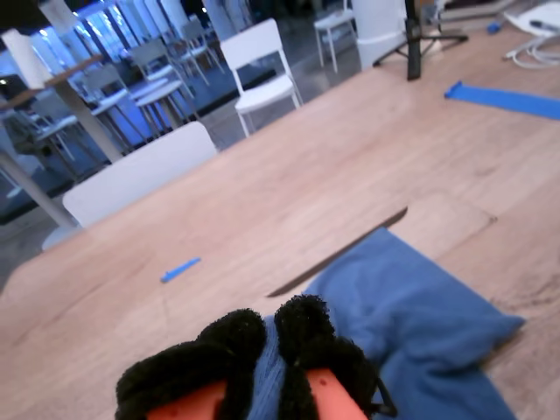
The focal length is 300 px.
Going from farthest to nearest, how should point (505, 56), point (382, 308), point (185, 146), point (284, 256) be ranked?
point (185, 146), point (505, 56), point (284, 256), point (382, 308)

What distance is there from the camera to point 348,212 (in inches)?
15.30

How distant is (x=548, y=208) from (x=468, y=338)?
0.558ft

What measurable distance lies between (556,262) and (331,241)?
0.661ft

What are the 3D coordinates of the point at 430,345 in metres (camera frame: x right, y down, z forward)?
(0.136, 0.105, 0.230)

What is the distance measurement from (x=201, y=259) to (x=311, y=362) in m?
0.37

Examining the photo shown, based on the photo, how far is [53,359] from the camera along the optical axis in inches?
15.90

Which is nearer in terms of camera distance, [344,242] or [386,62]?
[344,242]

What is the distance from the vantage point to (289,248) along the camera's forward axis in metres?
0.38

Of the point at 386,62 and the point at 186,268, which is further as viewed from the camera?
the point at 386,62

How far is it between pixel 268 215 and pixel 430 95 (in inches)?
14.21

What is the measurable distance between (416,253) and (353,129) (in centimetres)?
30.6

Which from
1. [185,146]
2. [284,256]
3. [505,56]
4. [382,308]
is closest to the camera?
[382,308]

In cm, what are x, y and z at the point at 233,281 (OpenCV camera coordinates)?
(-2.8, 9.2, 37.9)

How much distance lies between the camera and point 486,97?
45.2 centimetres

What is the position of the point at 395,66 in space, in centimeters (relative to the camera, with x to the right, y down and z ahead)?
(31.6, -32.0, 66.9)

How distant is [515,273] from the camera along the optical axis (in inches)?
10.05

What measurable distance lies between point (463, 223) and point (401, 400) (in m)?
0.19

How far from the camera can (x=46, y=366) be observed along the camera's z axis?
1.313 ft

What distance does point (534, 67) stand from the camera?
1.513 feet

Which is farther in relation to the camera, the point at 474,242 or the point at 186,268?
the point at 186,268

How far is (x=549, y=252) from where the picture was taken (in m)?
0.26

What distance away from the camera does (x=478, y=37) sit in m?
0.62
